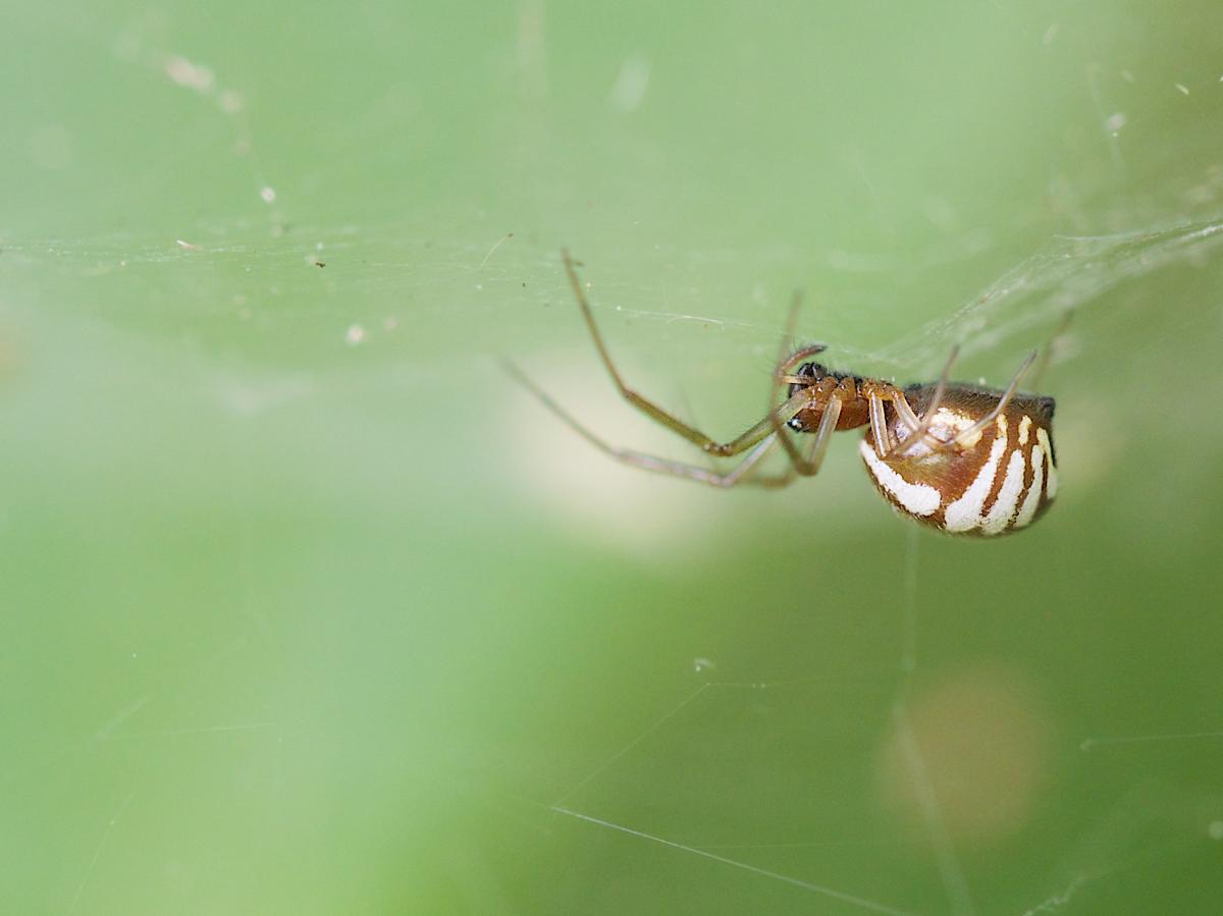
- please estimate depth for the hanging spider at 899,447
Answer in millimetres. Use a full sentence.
- In this image, the depth of the hanging spider at 899,447 is roughly 27 millimetres.
- I'd like the real length of the hanging spider at 899,447, please. Answer in millimetres. Use a full sentence.
- The object referred to as the hanging spider at 899,447 is roughly 12 millimetres long.
